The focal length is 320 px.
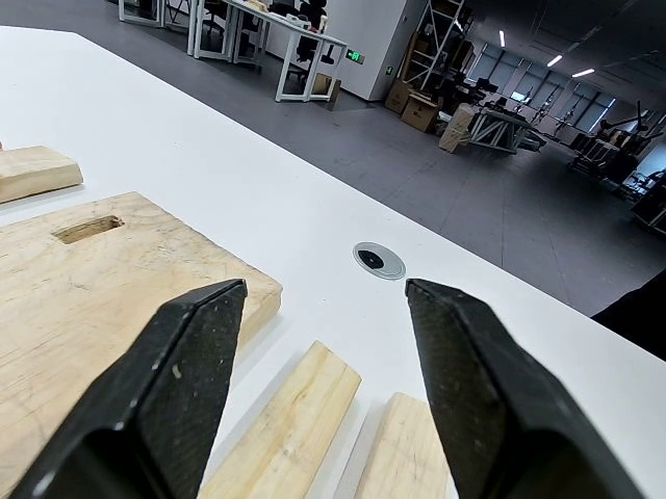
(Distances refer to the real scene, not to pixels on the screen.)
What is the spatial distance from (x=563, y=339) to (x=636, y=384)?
7.6 centimetres

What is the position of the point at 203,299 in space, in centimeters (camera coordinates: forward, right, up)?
(7.8, -3.1, -0.7)

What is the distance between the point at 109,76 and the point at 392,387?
57.1cm

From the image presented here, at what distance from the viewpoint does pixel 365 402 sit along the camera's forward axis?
0.195 metres

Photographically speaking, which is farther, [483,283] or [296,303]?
[483,283]

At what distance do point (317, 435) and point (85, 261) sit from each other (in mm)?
154

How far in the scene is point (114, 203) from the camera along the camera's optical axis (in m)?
0.220

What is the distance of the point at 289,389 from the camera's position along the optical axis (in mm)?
161

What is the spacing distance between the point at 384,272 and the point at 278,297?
134mm

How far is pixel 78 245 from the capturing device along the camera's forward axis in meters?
0.180

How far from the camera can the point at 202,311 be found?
7.4 centimetres

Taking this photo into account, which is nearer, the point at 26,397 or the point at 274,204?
the point at 26,397

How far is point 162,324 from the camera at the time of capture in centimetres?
6.7

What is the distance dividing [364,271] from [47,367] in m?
0.233

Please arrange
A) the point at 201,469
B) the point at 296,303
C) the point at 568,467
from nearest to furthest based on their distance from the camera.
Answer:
the point at 568,467 < the point at 201,469 < the point at 296,303

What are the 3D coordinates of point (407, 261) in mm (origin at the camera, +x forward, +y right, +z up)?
(341, 85, 9)

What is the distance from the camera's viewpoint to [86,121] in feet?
1.133

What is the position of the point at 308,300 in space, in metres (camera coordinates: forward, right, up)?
(0.246, -0.016, -0.025)

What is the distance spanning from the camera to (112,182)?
0.913 feet

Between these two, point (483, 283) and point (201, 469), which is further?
point (483, 283)

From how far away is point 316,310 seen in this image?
0.793ft

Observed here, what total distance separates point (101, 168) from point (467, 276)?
0.386 metres

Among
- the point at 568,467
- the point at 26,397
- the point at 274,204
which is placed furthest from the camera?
the point at 274,204
